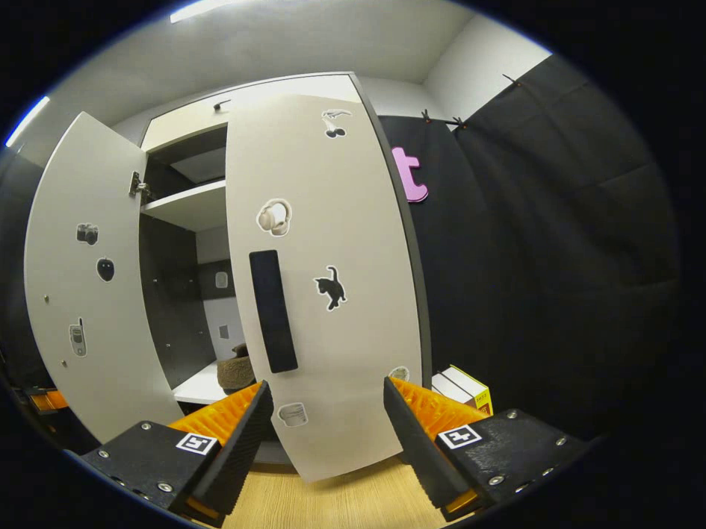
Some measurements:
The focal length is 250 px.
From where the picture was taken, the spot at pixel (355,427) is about 33.0 centimetres away.
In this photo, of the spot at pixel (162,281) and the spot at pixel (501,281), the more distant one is the spot at pixel (501,281).
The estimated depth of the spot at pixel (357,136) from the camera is 37.6 centimetres.
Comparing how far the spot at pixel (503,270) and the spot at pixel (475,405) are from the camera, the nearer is the spot at pixel (475,405).
